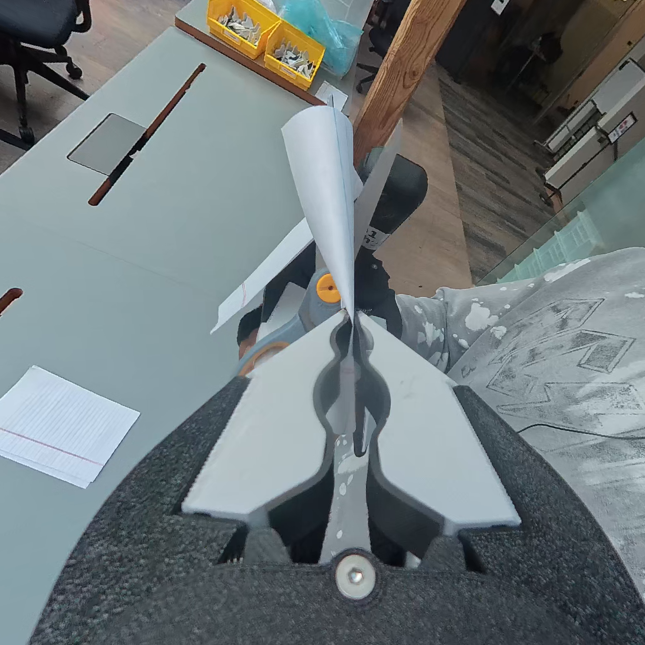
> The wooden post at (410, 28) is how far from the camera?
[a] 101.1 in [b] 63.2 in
[b] 63.2 in
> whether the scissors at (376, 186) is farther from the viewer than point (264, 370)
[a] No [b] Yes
[b] Yes
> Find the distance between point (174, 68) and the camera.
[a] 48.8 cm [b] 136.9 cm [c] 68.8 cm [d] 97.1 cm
[b] 136.9 cm
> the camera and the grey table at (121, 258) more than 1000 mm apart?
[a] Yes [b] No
[b] No
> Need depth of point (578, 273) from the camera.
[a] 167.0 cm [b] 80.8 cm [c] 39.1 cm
[c] 39.1 cm
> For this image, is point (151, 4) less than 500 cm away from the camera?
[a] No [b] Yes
[b] Yes
